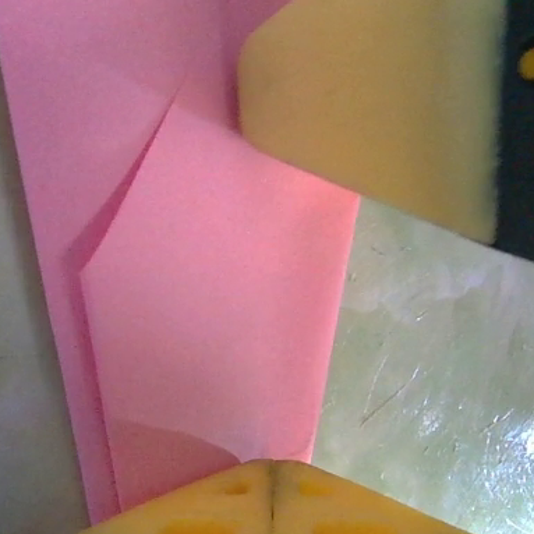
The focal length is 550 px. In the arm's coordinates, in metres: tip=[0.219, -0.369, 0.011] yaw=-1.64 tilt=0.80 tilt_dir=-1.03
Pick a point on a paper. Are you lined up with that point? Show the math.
Paper: pixel (212, 271)
Going straight down, the gripper lands at: (268, 453)
Gap right in the picture ≈ -0.012 m
Gap up in the picture ≈ 0.032 m
Picture right, in the arm's axes = (cos(yaw), sin(yaw)) = (cos(-1.64), sin(-1.64)) = (-0.069, -0.998)
Picture up, in the arm's axes = (-sin(yaw), cos(yaw)) = (0.998, -0.069)
Move = gap right × picture right + gap up × picture up = -0.012 × (-0.069, -0.998) + 0.032 × (0.998, -0.069) = (0.033, 0.010) m
Goal = tip + move = (0.219, -0.369) + (0.033, 0.010) = (0.252, -0.359) m
Distance to move = √(0.033² + 0.010²) = 0.034 m
Lined up (within 0.02 m)? 0.034 ≥ 0.02, so no
